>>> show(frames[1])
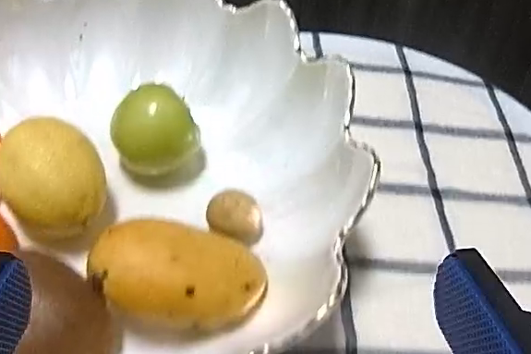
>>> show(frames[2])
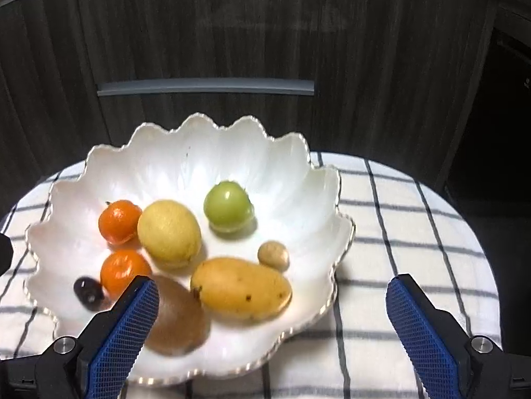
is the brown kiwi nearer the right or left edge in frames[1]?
left
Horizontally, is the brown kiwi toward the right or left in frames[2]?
left
